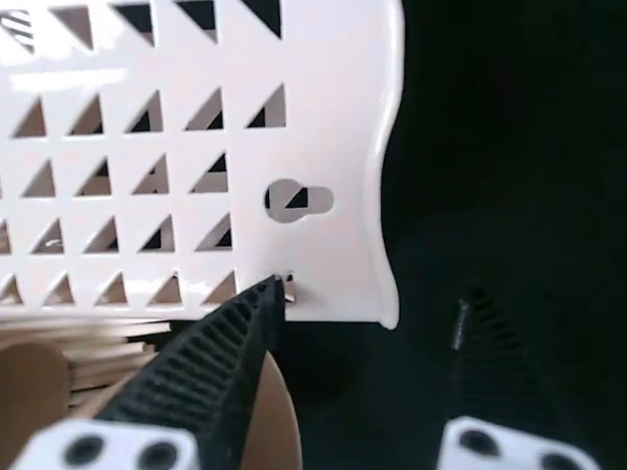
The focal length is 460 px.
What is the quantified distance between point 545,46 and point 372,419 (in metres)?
0.169

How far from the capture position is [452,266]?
0.626 ft

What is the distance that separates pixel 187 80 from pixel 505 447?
0.125 metres

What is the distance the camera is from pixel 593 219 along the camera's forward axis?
0.182 meters

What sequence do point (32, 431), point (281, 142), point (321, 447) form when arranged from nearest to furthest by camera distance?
point (281, 142), point (32, 431), point (321, 447)

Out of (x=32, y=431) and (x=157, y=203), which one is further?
(x=32, y=431)

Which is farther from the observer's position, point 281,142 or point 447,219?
point 447,219

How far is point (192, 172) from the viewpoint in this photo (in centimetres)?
14.6

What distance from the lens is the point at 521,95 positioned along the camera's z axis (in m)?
0.172

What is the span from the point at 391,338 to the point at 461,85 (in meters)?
0.108

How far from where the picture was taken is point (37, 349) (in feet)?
0.596

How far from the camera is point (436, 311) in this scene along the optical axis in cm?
19.6

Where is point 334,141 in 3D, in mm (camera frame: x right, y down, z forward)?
(6, -29, 140)

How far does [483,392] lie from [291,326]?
0.121 meters

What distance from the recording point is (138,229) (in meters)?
0.153

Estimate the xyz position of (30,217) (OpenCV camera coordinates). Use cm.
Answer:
(-9.5, -0.6, 15.4)

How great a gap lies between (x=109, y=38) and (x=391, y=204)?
115 millimetres

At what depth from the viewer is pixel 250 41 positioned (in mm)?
135

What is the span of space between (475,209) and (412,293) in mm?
44

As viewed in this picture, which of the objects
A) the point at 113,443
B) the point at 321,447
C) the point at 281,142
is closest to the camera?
the point at 113,443

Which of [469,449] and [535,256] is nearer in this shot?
[469,449]

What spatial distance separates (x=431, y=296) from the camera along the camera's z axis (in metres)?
0.195

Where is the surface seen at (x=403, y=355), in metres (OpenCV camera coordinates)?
(0.040, 0.053, 0.202)
